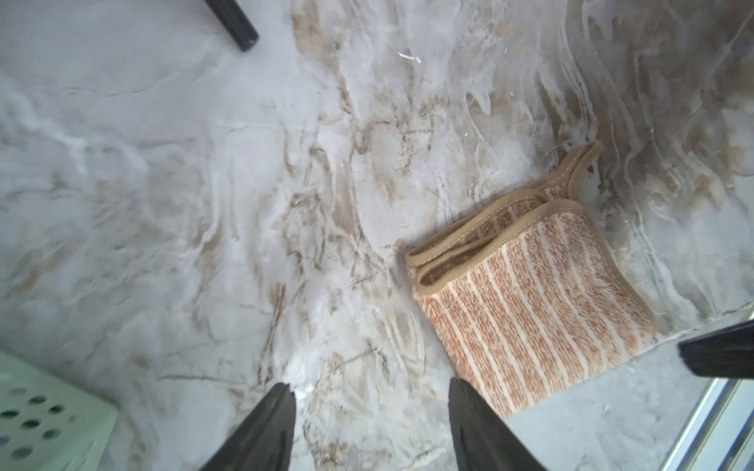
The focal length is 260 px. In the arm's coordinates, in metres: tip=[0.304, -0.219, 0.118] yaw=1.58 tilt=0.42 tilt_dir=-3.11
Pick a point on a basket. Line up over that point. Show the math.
Basket: pixel (72, 435)
Going straight down, the gripper lands at: (374, 306)
Gap right in the picture ~ -0.207 m
Gap up in the picture ~ -0.076 m
Picture right, in the arm's axes = (cos(yaw), sin(yaw)) = (cos(1.58), sin(1.58)) = (-0.009, 1.000)
Picture up, in the arm's axes = (-sin(yaw), cos(yaw)) = (-1.000, -0.009)
Move = gap right * picture right + gap up * picture up = -0.207 * (-0.009, 1.000) + (-0.076) * (-1.000, -0.009) = (0.078, -0.206) m
New position = tip + move = (0.304, -0.219) + (0.078, -0.206) = (0.382, -0.425) m
Distance to move = sqrt(0.078**2 + (-0.206)**2) = 0.220 m
Lined up already (within 0.02 m)? 0.220 >= 0.02, so no
